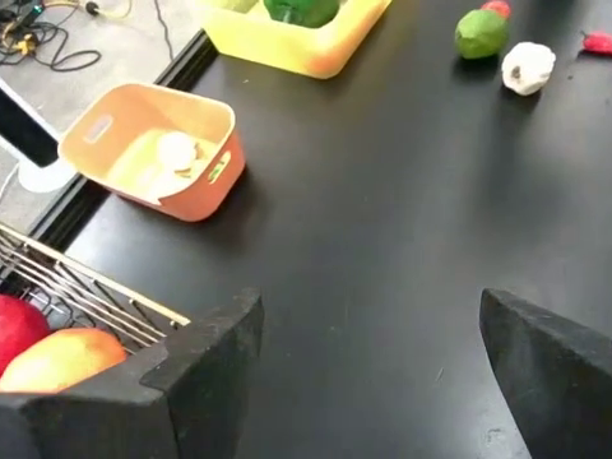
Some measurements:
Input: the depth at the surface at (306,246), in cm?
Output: About 35.2 centimeters.
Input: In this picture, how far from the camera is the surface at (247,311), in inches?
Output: About 3.6 inches.
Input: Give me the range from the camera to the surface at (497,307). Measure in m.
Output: About 0.091 meters.
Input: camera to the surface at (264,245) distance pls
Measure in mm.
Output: About 361 millimeters.
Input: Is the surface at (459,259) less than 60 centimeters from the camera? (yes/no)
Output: Yes.
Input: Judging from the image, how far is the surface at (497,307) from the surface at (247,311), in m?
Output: About 0.056 meters.
